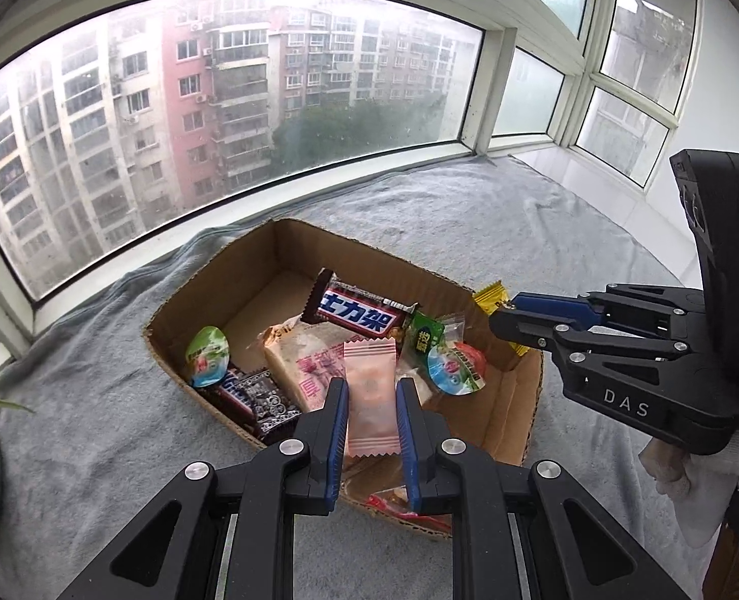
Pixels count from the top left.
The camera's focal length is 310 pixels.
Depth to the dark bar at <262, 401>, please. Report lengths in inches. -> 7.3
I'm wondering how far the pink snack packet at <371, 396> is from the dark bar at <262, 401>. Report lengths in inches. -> 4.0
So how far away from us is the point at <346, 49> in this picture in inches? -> 13.0
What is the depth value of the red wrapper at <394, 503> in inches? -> 5.7
